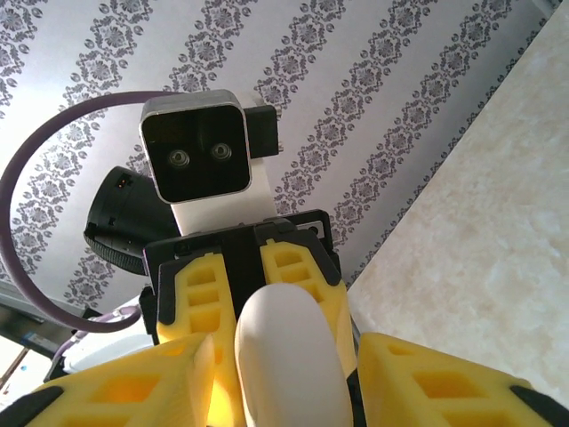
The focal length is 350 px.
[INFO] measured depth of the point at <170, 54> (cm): 59.1
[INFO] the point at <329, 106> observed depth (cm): 66.7
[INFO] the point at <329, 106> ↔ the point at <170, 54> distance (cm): 29.7
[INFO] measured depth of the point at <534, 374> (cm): 37.5
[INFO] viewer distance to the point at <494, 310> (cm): 44.6
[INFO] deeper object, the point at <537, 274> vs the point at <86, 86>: point at <86, 86>
